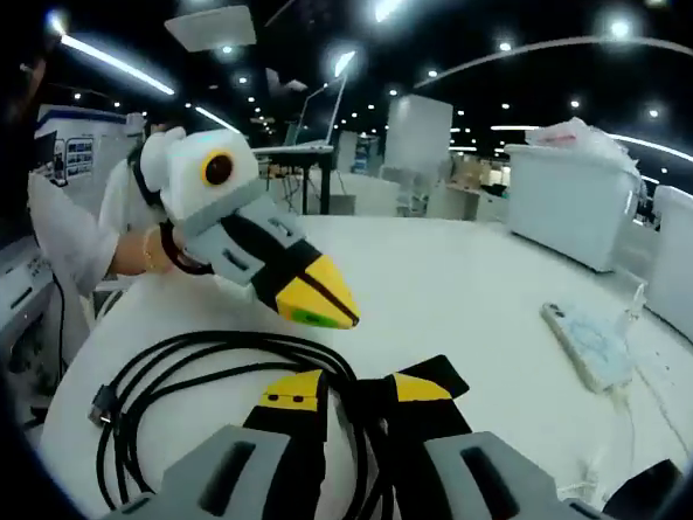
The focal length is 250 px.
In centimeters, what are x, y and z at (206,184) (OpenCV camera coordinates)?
(-9.5, -5.0, 14.2)

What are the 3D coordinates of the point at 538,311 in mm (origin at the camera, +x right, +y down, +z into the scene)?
(234, 66, 232)

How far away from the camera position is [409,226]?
0.590 meters

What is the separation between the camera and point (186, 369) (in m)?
0.142

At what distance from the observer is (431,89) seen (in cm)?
386.8

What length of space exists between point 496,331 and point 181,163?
295 millimetres

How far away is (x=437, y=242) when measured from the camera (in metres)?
0.478

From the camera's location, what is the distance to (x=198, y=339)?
0.171 meters

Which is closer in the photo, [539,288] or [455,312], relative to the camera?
[455,312]

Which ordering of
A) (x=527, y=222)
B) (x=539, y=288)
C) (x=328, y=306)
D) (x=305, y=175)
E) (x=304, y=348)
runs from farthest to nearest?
(x=305, y=175)
(x=527, y=222)
(x=539, y=288)
(x=304, y=348)
(x=328, y=306)

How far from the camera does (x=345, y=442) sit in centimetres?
10.7

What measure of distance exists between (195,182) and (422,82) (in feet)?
16.403

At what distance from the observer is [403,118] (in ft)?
14.205

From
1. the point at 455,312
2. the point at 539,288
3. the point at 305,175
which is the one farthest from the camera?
the point at 305,175

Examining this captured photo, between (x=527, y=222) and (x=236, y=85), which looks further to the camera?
(x=236, y=85)

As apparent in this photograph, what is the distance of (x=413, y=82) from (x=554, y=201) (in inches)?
183.59

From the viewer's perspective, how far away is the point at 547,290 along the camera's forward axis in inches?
11.22

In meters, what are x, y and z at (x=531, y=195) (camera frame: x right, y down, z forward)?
(0.511, -0.179, 0.531)

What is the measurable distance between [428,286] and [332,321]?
0.585 feet

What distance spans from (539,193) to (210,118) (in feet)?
21.964

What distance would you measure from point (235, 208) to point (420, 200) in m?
4.288

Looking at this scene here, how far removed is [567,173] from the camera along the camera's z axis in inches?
15.38

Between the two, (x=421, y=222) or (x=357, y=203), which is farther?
(x=357, y=203)
